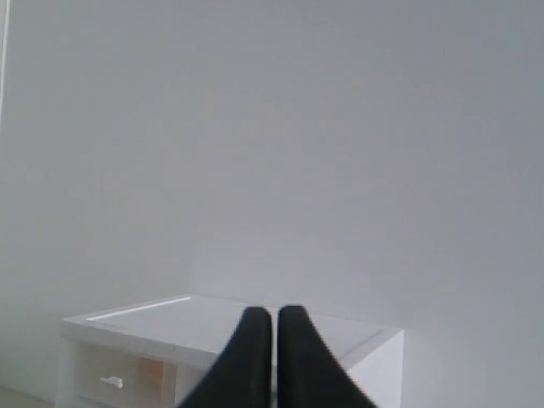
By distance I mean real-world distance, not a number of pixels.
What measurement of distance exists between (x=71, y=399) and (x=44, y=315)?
37.2 centimetres

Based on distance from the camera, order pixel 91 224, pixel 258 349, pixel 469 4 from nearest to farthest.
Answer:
pixel 258 349, pixel 469 4, pixel 91 224

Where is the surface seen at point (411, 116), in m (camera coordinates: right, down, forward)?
(0.177, -0.111, 0.670)

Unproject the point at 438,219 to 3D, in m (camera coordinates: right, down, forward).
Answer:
(0.208, 0.019, 0.658)

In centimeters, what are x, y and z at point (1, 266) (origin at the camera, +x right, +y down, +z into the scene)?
(-50.7, 11.8, 101.2)

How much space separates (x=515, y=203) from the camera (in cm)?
61.9

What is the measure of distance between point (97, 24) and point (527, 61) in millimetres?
672

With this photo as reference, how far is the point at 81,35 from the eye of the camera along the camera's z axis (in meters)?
0.92

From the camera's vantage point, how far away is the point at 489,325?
633 mm

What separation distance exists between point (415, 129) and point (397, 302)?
8.78 inches

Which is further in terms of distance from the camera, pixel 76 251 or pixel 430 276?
pixel 76 251

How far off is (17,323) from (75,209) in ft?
0.84

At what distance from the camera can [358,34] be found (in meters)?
0.70

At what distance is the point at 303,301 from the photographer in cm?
74.0

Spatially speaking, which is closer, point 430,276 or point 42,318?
point 430,276

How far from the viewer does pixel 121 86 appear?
877 mm

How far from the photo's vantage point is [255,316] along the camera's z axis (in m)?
0.11

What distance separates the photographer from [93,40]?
0.90m

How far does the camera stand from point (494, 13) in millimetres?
629

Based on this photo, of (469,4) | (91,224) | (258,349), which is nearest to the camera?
(258,349)

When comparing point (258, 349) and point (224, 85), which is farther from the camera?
point (224, 85)

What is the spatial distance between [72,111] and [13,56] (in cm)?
19.1

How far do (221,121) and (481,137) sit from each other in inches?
14.39
